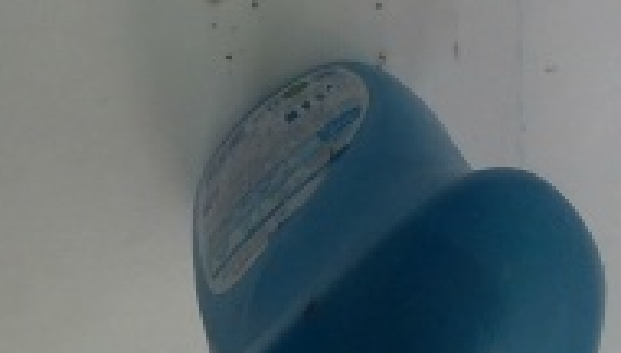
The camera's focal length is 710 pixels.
<question>Tell me the distance from the viewpoint to the point at x=50, y=214. I need it in centimeters. No need to be exact. Digits only.</question>
<answer>27</answer>
<question>Give the 3D distance separating the point at x=174, y=253 and the point at x=11, y=34. I need it in centimeters. No need to be exact. Digits only.</question>
<answer>11</answer>
<question>Need to know the nearer one: the point at x=70, y=223 or the point at x=321, y=106.</question>
<answer>point at x=321, y=106</answer>
